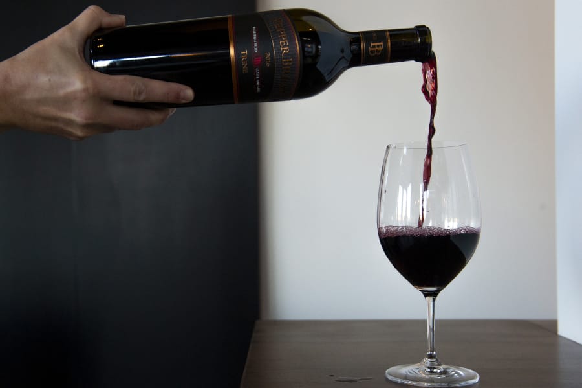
Query: The glass rim at <424, 144> — how long is it? I need it in millimetres.
Result: 69 mm
Query: Does the bottle neck at <390, 46> have a width larger than 65 mm?
Result: No
Query: distance from camera to the glass rim at <424, 144>? I need it in millimetres.
Result: 794 mm
